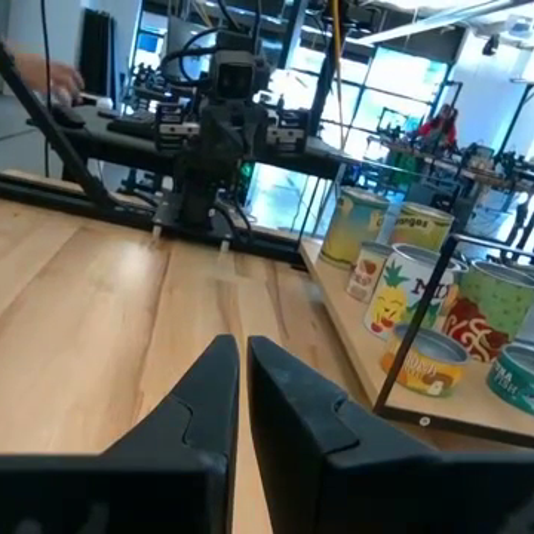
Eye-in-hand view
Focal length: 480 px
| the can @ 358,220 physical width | 0.062 m. |
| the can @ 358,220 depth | 0.619 m. |
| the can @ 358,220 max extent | 0.101 m. |
